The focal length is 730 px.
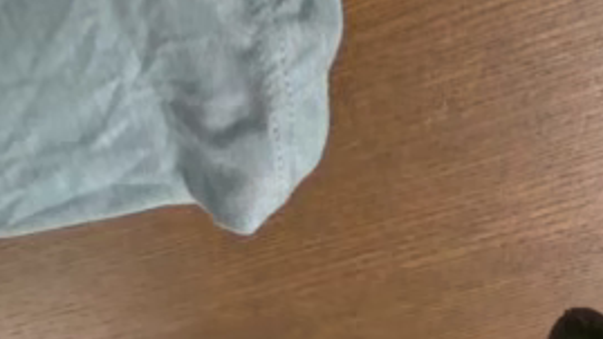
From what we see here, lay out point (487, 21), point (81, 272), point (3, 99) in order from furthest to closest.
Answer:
point (81, 272)
point (3, 99)
point (487, 21)

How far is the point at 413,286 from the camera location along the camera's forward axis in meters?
0.25

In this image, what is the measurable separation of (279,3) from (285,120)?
3.7 centimetres

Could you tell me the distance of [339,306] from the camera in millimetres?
259

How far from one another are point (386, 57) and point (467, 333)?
0.10m

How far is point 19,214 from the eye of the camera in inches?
9.96

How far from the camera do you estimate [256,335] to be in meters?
0.27

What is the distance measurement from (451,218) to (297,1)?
8.5 centimetres

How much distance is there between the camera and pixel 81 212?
25.0 cm

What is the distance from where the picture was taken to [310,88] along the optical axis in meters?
0.23

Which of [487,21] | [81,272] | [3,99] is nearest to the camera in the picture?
[487,21]

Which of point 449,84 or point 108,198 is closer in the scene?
point 449,84

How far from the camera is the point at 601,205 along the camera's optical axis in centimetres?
23.5

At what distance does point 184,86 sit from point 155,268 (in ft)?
0.23

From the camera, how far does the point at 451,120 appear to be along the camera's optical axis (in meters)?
0.23

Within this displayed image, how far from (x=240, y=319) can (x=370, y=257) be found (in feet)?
0.17

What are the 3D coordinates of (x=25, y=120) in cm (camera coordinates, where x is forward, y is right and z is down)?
(23.7, -9.3, -1.6)

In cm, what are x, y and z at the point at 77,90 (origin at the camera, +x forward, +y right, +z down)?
(23.1, -7.3, -2.5)

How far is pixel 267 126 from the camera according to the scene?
23.1 cm

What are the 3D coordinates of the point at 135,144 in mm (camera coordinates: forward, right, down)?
(237, -55, -8)

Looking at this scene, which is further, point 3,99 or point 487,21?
point 3,99

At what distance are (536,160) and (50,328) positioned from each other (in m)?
0.18

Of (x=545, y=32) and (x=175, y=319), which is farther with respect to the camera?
(x=175, y=319)
